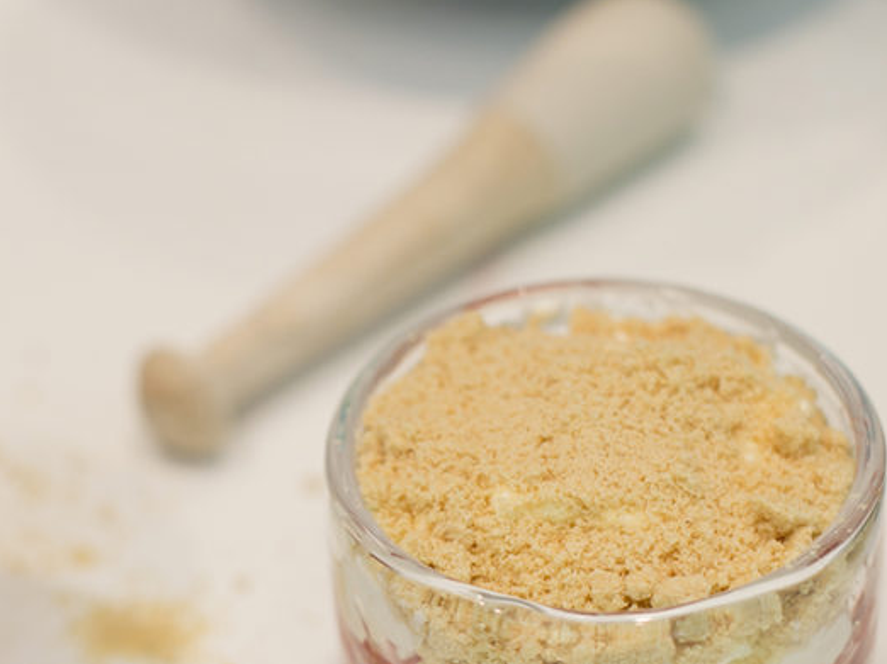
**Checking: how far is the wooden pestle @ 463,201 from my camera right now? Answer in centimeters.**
From the viewpoint of this photo, the wooden pestle @ 463,201 is 53.2 cm away.

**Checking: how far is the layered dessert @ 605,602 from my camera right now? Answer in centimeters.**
From the viewpoint of this photo, the layered dessert @ 605,602 is 37.3 cm away.

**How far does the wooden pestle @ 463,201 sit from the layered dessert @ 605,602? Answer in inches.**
The actual distance between the layered dessert @ 605,602 and the wooden pestle @ 463,201 is close to 7.0 in.

